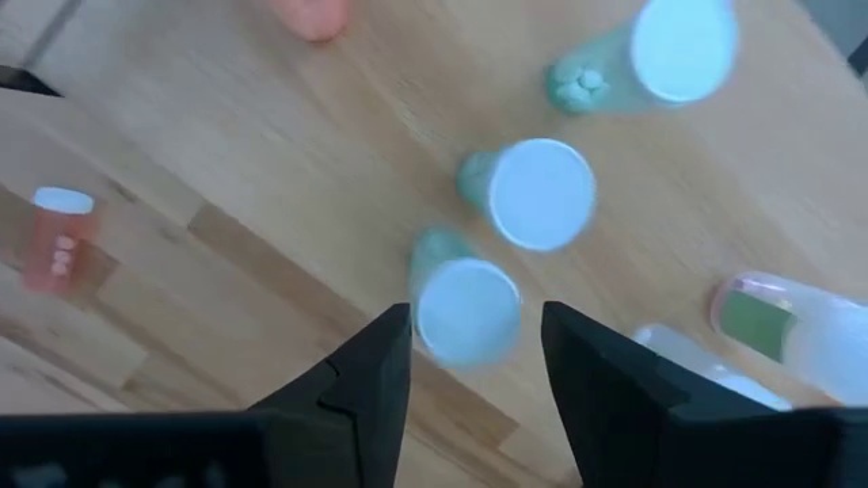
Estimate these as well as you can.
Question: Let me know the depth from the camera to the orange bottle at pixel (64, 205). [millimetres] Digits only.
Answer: 261

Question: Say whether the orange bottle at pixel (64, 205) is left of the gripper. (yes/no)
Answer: Yes

